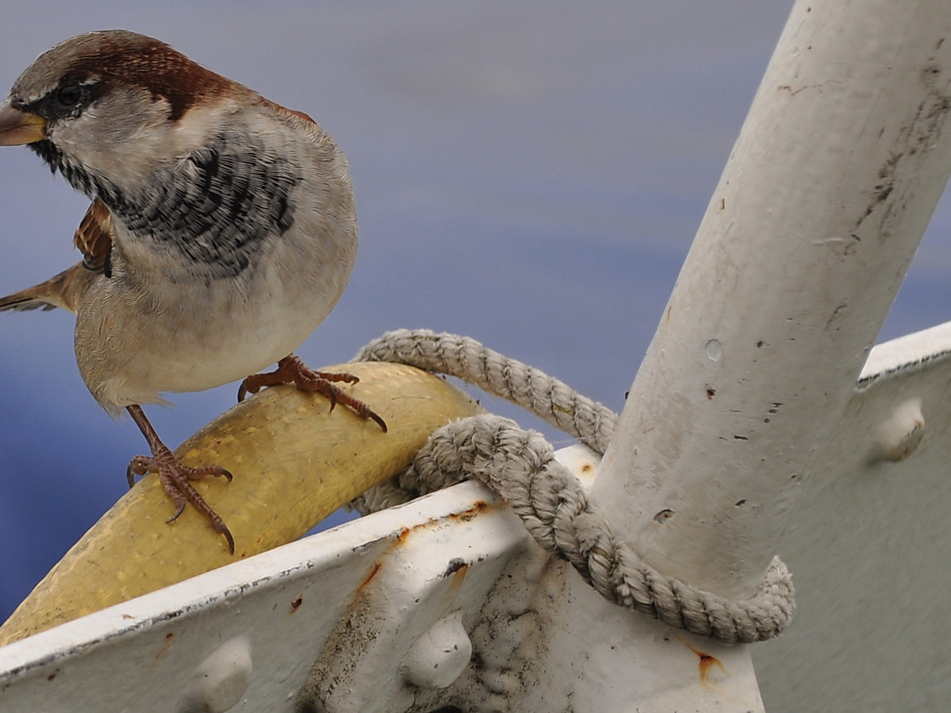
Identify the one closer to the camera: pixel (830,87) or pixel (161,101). Pixel (830,87).
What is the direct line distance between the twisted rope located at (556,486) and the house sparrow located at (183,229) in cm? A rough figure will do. 10 cm.
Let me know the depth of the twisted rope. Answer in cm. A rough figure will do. 37 cm.
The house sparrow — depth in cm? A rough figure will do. 39 cm.
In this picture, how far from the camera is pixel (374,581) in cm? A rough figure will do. 36 cm.
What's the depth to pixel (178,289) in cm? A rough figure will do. 40 cm.
